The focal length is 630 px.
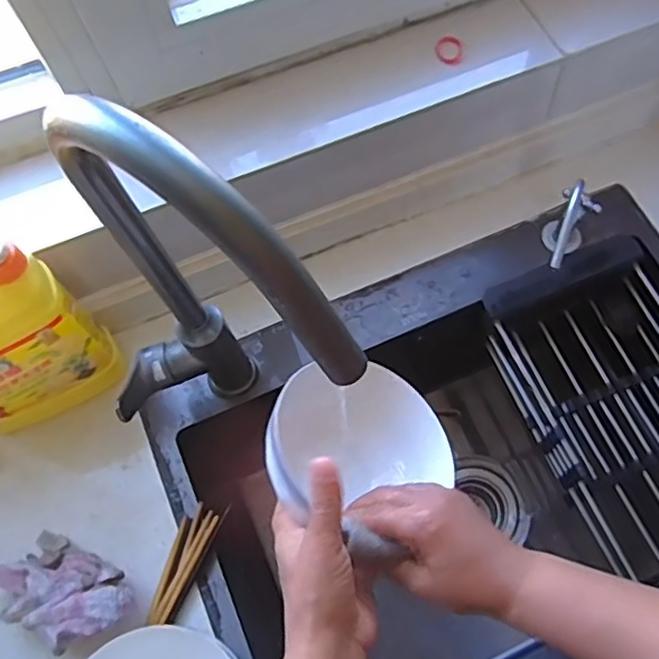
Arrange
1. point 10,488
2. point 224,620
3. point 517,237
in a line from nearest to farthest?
point 224,620
point 10,488
point 517,237

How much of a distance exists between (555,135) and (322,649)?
1.973 ft

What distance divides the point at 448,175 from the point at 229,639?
1.704ft

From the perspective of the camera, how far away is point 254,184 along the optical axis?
0.727 meters

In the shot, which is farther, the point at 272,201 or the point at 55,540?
the point at 272,201

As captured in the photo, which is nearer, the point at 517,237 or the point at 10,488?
the point at 10,488

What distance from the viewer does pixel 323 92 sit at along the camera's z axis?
0.637 meters

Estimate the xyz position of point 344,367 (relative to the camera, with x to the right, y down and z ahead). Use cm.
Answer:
(0.8, 1.9, 32.2)

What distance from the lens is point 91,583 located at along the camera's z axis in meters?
0.540

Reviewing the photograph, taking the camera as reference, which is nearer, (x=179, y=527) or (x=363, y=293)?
(x=179, y=527)

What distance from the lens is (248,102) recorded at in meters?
0.639

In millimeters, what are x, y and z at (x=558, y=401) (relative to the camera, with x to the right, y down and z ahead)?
(261, 82, 699)

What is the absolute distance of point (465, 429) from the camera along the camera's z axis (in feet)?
3.219

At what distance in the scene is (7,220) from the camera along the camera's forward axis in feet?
2.049

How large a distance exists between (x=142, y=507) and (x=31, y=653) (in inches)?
5.99

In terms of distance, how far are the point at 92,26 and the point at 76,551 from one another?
1.448ft

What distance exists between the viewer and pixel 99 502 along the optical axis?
62.4cm

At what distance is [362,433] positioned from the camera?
1.712 ft

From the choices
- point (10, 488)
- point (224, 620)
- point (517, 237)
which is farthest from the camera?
point (517, 237)

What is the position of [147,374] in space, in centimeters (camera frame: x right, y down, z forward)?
(-15.8, 4.1, 57.4)

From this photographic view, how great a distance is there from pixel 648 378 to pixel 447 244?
28.1cm

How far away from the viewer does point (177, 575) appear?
0.566 meters

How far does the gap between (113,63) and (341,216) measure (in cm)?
26.9
